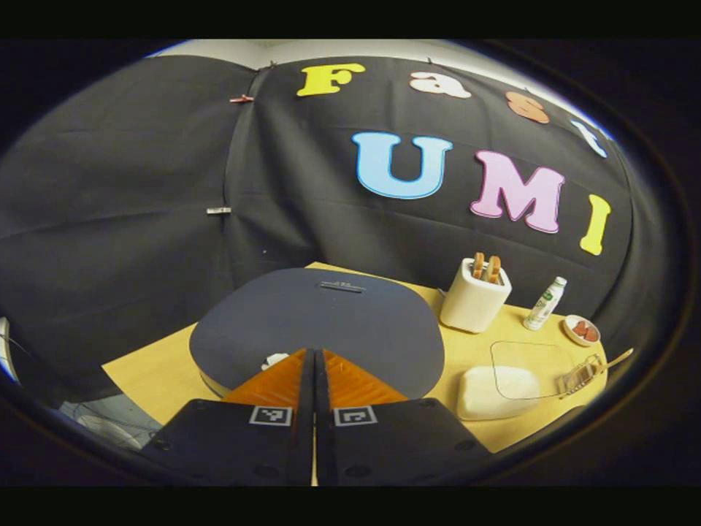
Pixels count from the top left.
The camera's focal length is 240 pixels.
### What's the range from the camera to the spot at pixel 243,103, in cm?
Approximately 73.5 cm.

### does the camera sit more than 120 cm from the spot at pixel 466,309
No.

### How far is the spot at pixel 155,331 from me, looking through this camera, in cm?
It's roughly 73.1 cm from the lens.

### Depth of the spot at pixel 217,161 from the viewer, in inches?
Somewhere near 31.4 in.

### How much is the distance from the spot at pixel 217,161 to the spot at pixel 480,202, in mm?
roughly 1057 mm

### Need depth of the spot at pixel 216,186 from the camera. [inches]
Looks like 33.3 in.

